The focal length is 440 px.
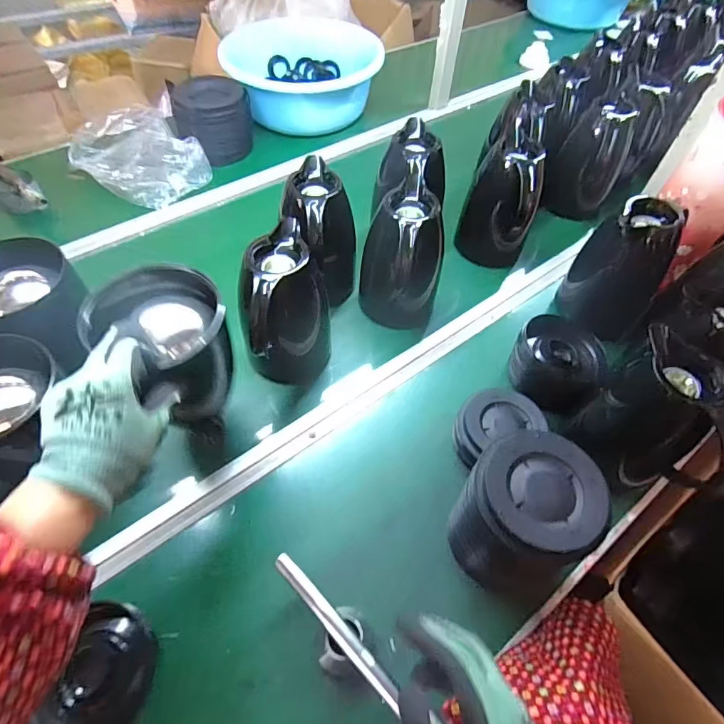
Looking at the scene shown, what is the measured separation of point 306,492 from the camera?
0.573 metres

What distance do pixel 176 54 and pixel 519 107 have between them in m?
2.073

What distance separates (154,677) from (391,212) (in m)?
0.610

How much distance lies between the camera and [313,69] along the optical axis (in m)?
1.192

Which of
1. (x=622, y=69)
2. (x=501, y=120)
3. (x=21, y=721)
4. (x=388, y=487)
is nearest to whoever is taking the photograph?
(x=21, y=721)

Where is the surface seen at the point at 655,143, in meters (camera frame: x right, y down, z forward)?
(0.619, -0.460, 0.937)

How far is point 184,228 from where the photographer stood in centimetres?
90.2

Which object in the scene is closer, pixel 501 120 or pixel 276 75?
pixel 501 120

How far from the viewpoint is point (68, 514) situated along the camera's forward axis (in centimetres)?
31.2

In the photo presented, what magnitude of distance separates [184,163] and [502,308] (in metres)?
0.691

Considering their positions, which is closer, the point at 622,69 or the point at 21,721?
the point at 21,721

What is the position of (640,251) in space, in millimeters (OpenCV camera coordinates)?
(401, -160, 641)

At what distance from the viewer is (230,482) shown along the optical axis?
58.6 centimetres

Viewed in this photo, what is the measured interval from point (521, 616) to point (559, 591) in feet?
0.197

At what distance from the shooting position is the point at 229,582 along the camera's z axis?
0.512m

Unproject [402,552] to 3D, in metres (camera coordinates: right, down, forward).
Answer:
(0.049, 0.232, 0.540)

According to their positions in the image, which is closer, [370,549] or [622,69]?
[370,549]

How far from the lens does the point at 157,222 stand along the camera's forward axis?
0.868 m

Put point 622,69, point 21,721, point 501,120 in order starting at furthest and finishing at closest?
point 622,69 > point 501,120 > point 21,721

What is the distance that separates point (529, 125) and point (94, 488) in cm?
85.4

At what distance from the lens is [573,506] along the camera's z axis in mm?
404

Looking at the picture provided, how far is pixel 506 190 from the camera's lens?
0.744 meters

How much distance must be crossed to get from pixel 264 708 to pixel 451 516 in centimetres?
28.5
